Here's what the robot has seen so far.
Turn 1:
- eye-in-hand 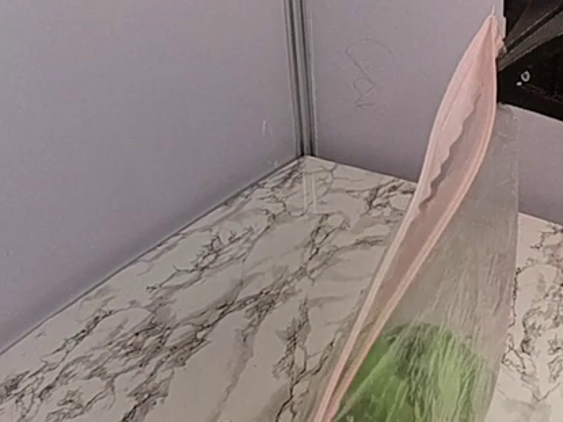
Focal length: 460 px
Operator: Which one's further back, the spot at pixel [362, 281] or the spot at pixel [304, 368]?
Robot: the spot at pixel [362, 281]
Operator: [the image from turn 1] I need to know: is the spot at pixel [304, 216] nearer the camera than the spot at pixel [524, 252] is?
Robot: no
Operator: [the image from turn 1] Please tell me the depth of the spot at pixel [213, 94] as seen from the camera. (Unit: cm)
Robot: 76.0 cm
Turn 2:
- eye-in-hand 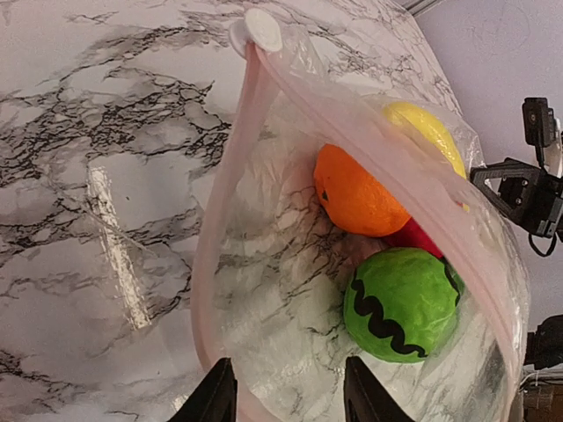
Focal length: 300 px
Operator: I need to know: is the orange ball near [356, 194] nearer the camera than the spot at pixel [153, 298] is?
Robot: no
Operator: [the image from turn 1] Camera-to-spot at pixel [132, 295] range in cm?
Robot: 60.8 cm
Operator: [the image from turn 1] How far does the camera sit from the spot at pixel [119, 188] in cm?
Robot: 65.6 cm
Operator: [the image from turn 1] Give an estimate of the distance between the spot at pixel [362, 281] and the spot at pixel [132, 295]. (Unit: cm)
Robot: 31.6 cm
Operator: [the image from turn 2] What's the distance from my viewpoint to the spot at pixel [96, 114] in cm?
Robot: 13.2 cm
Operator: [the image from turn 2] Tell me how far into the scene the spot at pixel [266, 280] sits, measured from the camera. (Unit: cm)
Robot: 17.4 cm
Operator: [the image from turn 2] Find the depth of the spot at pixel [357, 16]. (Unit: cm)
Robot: 35.2 cm
